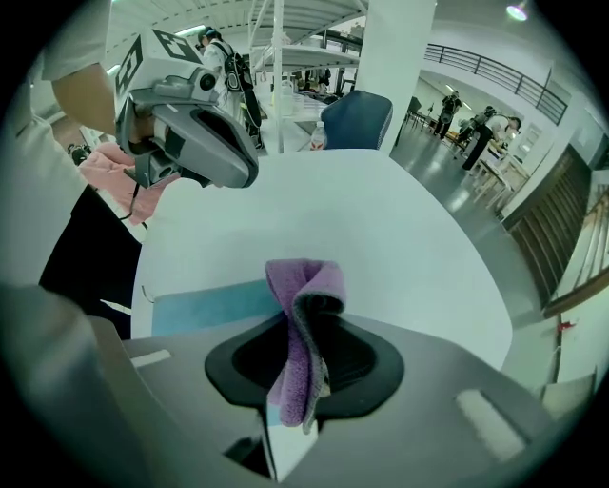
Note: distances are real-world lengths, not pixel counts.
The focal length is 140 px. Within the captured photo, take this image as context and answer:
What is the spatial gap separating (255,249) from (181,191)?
0.253 metres

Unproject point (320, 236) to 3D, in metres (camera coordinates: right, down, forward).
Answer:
(0.021, -0.005, 0.203)

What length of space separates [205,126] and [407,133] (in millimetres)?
3693

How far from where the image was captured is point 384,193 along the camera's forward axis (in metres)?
0.267

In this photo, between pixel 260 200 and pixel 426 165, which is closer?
pixel 260 200

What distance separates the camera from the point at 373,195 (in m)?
0.261

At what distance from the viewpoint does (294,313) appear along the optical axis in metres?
0.085

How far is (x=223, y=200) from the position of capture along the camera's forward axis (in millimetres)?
238

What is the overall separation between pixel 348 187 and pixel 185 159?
264 millimetres

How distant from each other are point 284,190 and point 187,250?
0.190 m

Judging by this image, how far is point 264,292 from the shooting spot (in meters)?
0.154

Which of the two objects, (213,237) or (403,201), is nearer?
(213,237)

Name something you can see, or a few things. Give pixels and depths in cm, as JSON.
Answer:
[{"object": "crumpled purple cloth", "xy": [303, 334], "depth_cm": 8.4}]

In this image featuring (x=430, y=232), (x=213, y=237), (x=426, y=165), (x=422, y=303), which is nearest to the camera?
(x=422, y=303)

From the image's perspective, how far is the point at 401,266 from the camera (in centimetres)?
18.1

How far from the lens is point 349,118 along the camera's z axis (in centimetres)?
56.9

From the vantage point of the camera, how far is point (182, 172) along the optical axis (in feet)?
0.460

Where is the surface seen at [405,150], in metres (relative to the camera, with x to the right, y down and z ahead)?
(1.459, -1.306, 1.633)
